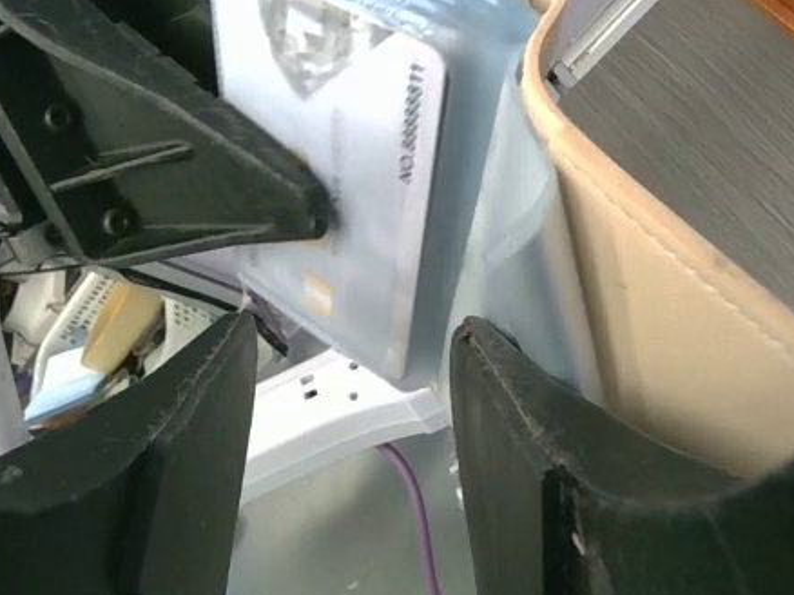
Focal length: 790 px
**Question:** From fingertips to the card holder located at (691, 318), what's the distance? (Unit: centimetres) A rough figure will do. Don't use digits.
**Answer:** Six centimetres.

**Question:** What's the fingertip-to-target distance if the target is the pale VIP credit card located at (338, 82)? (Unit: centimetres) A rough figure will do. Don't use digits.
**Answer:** Five centimetres.

